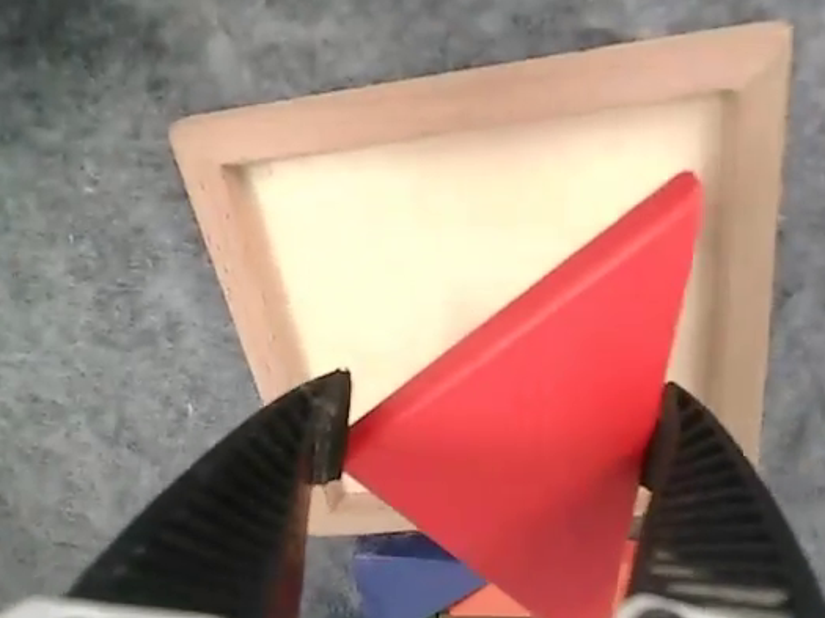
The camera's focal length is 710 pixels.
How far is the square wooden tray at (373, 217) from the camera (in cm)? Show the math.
Physical size ≈ 13.7 cm
Opposite edges: (189, 195), (773, 241)
Size in pixels = √((773 - 189)² + (241 - 195)²) = 586 px
Depth = focal length · physical size / size in pixels = 710 · 13.7 / 586 = 16.6 cm
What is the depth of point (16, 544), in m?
0.23
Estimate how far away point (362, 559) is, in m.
0.22
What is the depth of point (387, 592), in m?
0.23
